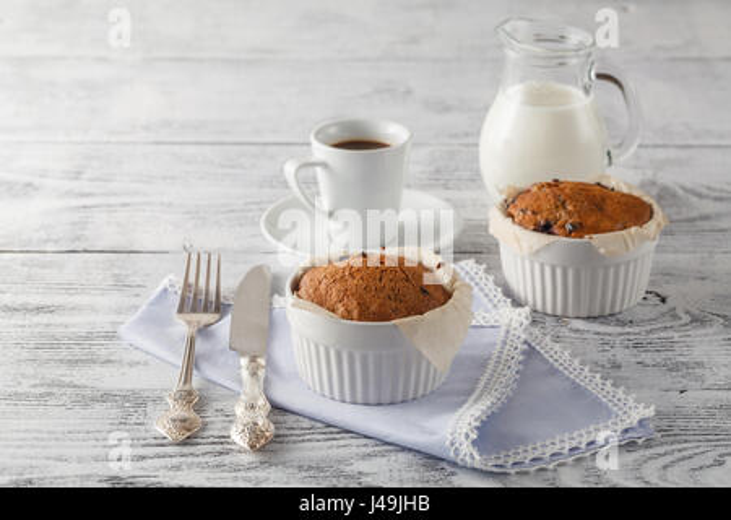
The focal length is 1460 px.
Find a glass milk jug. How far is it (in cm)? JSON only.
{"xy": [549, 109], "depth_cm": 97.3}
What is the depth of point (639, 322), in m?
0.868
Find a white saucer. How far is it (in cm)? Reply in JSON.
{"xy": [406, 205], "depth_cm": 102.2}
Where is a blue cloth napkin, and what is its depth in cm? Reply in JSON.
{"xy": [457, 416], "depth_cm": 75.8}
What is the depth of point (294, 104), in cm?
126.1
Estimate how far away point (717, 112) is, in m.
1.203
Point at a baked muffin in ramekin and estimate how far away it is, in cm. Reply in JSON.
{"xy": [377, 324], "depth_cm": 76.1}
